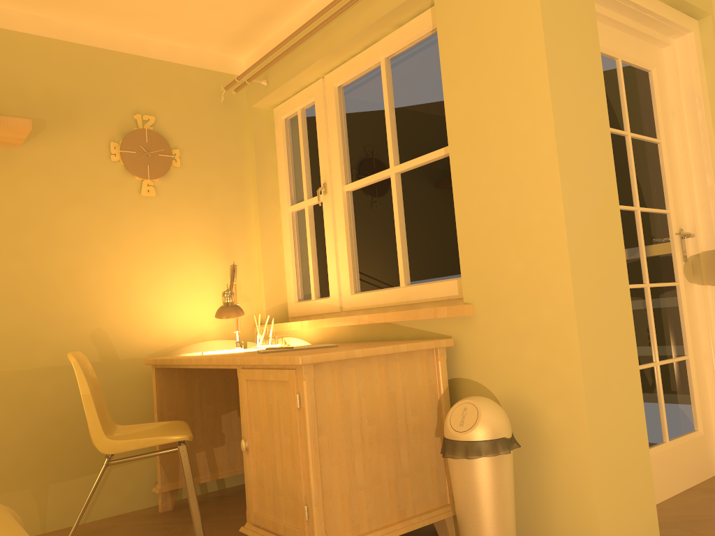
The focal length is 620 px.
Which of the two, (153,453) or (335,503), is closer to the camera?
(335,503)

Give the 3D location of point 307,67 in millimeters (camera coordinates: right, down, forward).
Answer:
(-251, -1009, 3112)

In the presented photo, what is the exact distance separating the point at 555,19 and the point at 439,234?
93cm

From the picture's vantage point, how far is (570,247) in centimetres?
196

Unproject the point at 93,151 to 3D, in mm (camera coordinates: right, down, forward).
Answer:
(-1304, -574, 3055)

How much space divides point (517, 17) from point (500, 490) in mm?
1550

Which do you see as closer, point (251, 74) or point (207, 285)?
point (207, 285)

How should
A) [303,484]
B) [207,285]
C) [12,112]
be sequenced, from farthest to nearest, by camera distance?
[207,285]
[12,112]
[303,484]

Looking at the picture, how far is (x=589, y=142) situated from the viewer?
82.9 inches

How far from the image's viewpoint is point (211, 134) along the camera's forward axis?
11.4ft

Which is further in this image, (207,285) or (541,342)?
(207,285)

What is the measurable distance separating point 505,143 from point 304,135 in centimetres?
154

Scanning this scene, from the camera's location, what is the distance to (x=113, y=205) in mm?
3083

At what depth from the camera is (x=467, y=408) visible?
77.5 inches

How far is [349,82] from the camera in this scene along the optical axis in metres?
3.09

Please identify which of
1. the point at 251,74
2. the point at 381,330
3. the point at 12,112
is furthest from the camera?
the point at 251,74

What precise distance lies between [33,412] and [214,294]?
3.35 feet

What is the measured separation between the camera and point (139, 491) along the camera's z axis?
299cm

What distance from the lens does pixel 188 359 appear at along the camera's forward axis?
2.56 meters

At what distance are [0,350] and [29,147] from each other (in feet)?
3.08

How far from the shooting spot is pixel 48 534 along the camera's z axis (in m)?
2.71

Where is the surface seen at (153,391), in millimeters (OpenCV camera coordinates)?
(-975, 592, 2958)

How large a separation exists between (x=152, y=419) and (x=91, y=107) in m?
1.58
